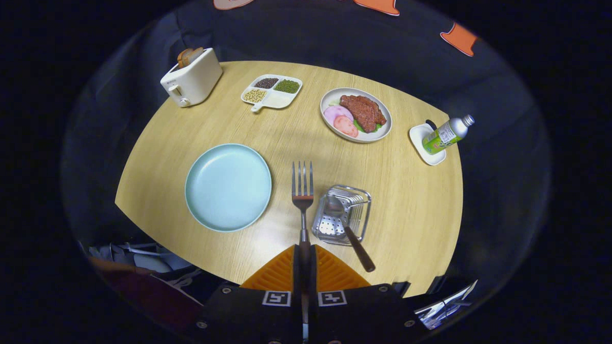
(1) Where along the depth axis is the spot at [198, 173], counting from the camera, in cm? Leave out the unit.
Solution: 32.8
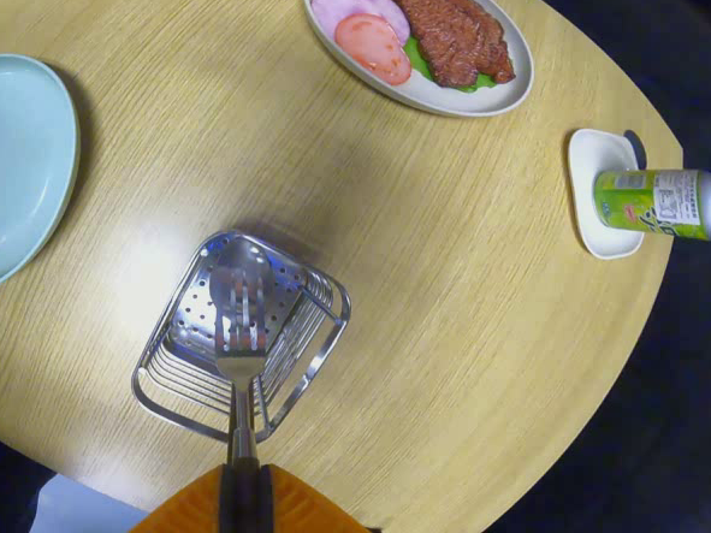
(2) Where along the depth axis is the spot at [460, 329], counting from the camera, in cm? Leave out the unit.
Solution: 30.6
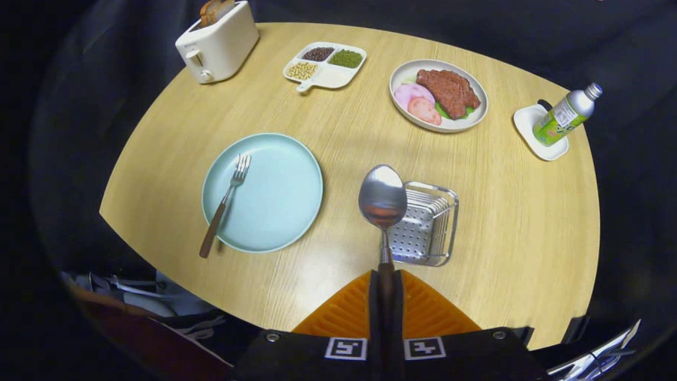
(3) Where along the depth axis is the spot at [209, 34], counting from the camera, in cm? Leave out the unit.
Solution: 33.5
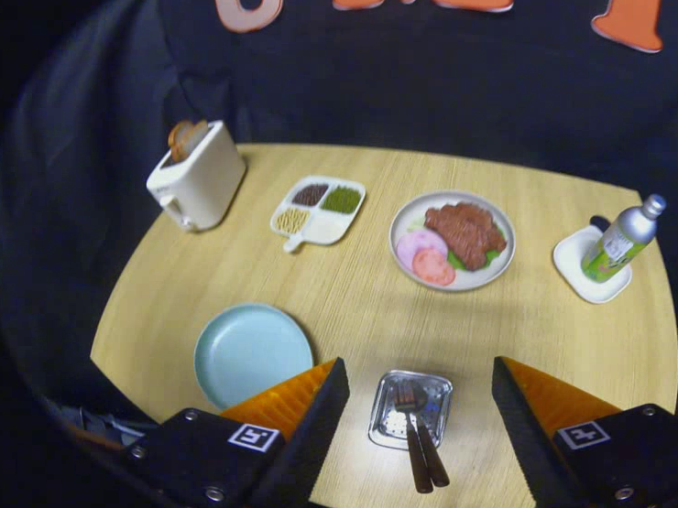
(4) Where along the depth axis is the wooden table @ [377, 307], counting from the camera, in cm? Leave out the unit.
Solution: 41.5
